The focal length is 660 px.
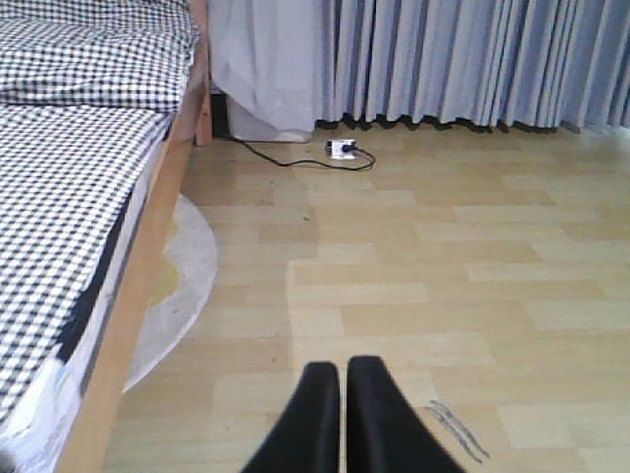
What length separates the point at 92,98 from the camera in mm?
1525

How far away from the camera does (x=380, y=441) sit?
88 millimetres

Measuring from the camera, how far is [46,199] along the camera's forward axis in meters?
1.120

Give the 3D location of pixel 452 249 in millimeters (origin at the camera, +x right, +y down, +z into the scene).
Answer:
(417, 40, 2007)

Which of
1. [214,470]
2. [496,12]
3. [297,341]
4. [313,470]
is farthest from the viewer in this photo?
[496,12]

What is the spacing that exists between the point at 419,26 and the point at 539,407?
1755mm

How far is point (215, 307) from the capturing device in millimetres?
1703

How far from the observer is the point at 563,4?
103.93 inches

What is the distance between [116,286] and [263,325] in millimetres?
628

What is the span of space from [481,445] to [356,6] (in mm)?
1855

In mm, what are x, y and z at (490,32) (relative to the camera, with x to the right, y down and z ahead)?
(709, -818, 2669)

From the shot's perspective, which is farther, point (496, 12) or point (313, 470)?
point (496, 12)

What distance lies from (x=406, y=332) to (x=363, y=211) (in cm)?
65.1

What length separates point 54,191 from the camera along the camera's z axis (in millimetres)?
1147

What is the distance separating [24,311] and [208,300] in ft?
2.877

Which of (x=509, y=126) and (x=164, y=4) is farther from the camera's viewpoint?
(x=509, y=126)

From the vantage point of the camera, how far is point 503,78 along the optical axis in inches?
109.02

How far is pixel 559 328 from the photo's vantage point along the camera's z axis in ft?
5.503

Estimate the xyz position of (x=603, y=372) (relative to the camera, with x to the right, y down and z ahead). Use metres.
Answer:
(0.674, 0.319, 1.538)

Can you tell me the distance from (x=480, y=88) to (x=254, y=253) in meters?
1.391

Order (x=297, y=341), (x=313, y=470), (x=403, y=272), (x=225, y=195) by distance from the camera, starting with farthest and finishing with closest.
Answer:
(x=225, y=195)
(x=403, y=272)
(x=297, y=341)
(x=313, y=470)

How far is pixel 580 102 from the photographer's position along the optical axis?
2.844m

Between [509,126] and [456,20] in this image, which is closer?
[456,20]
